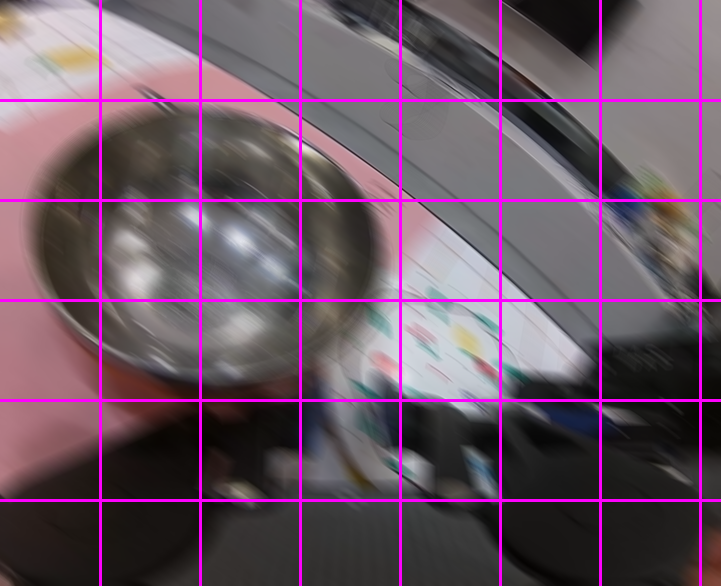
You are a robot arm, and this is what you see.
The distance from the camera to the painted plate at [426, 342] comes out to 21.3 centimetres.
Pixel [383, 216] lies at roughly 26.5 centimetres from the camera.
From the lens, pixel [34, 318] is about 11.6 centimetres away.
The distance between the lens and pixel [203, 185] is 14.5 centimetres.
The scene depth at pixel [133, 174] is 12.6 centimetres.
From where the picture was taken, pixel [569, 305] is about 118.9 centimetres away.
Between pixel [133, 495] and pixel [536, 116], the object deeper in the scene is pixel [536, 116].
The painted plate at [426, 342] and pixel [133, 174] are 17.7 centimetres apart.
